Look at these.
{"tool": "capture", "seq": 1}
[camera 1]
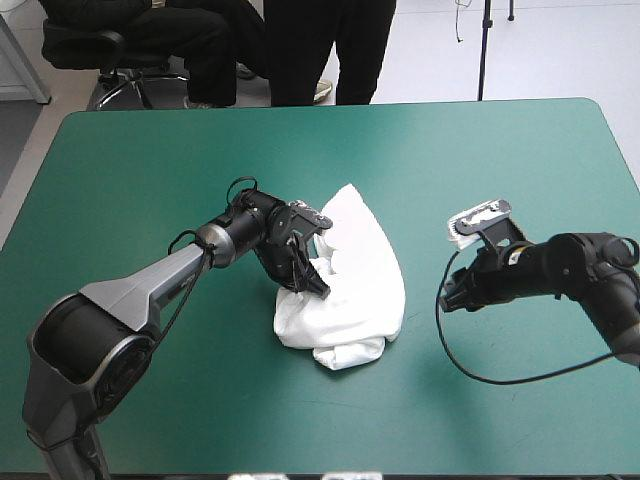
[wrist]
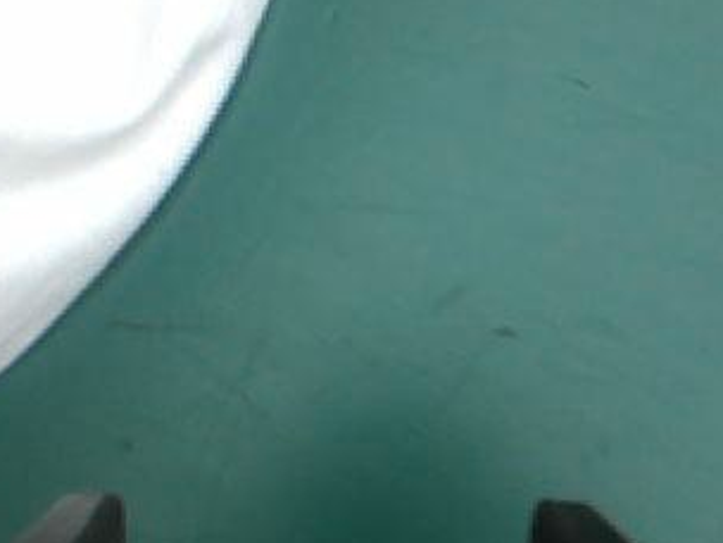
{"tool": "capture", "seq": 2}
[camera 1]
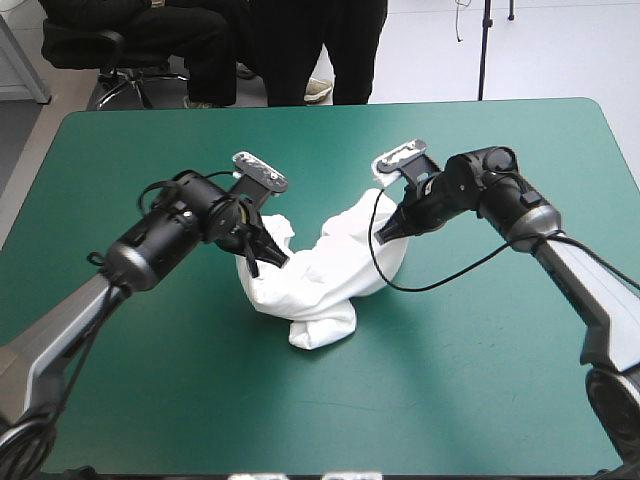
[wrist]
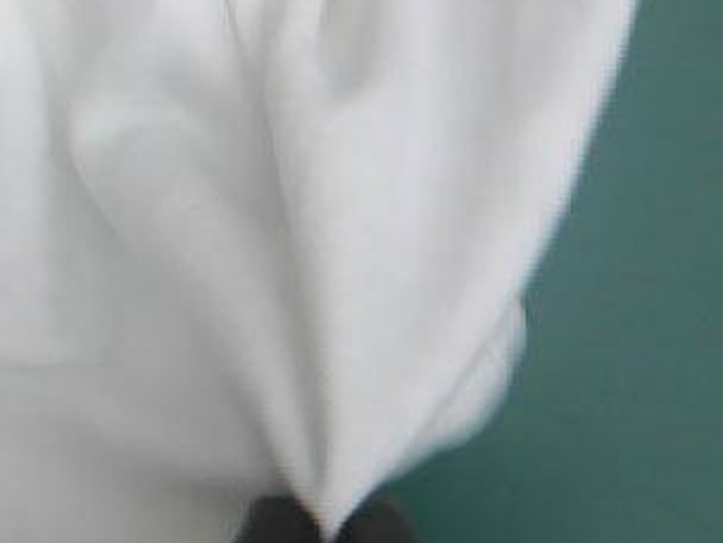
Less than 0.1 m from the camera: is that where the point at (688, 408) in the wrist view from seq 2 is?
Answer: No.
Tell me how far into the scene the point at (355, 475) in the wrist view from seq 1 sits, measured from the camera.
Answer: About 0.243 m.
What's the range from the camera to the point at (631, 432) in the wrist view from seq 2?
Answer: 0.250 m.
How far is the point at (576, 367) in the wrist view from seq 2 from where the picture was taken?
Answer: Looks like 0.250 m.
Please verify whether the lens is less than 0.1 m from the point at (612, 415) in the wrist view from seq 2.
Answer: No.
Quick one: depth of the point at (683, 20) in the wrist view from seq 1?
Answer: About 0.256 m from the camera.
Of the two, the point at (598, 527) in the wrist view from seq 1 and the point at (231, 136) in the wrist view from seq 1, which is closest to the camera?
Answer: I'd say the point at (598, 527) in the wrist view from seq 1.
